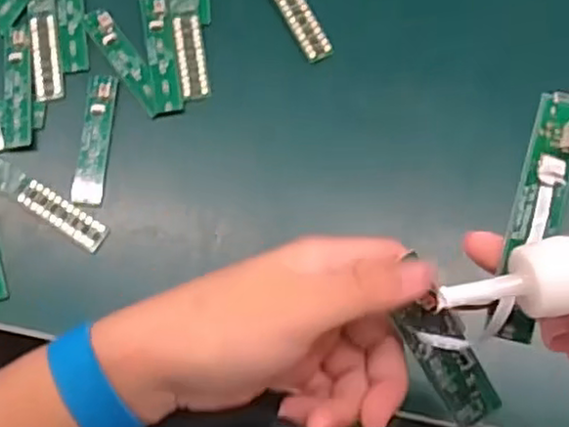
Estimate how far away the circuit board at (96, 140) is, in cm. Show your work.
Opposite edges: (103, 75), (85, 205)
Real span ≈ 8.0 cm
Apparent span = √((103 - 85)² + (205 - 75)²) = 131 px
Focal length ≈ 670 px
Distance from the camera = focal length × real span / apparent span = 670 × 8.0 / 131 = 40.9 cm
